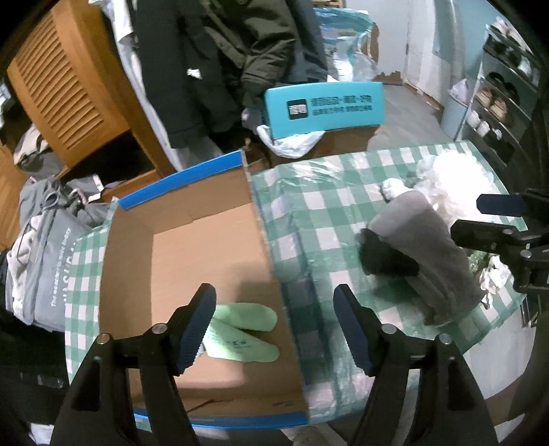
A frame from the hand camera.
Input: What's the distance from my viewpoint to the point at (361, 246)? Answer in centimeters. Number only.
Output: 29
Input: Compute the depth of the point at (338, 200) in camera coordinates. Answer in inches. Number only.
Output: 13
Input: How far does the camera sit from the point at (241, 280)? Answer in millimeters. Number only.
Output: 291
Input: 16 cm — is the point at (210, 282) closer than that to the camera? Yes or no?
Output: No.
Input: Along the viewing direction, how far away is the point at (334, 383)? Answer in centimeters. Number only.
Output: 19
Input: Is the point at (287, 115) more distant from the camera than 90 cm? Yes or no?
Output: No.
